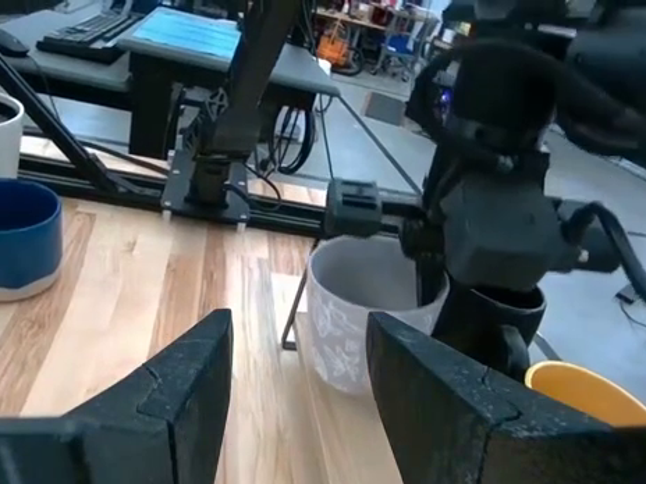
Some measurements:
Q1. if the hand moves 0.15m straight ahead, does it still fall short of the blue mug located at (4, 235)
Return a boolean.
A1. true

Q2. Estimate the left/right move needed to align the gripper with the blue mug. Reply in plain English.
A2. Around 0.252m to the left.

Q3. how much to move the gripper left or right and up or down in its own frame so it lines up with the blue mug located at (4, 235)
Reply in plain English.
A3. The gripper should go 0.252m to the left and 0.077m down.

